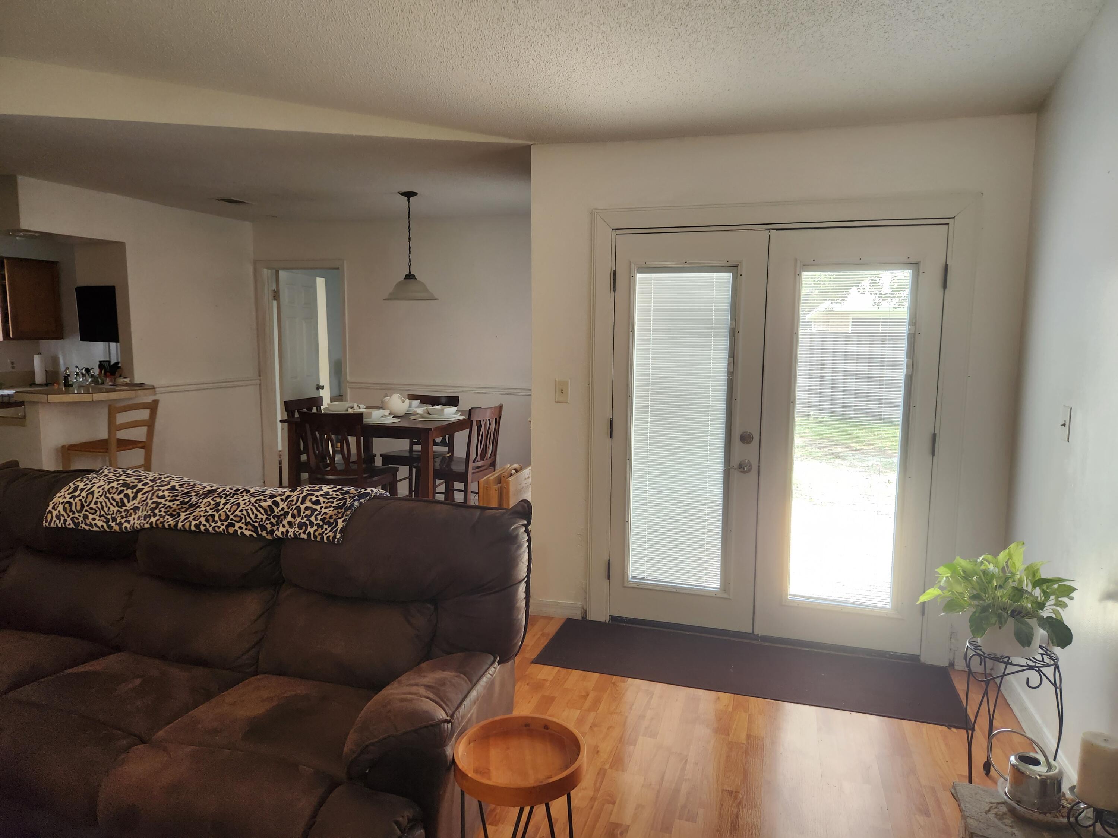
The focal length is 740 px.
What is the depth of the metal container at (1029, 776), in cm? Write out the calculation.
Edges: (1006, 728), (1048, 813)
Actual size ≈ 24.8 cm
Apparent size = √((1048 - 1006)² + (813 - 728)²) = 95 px
Distance = focal length · actual size / apparent size = 740 · 24.8 / 95 = 193.2 cm
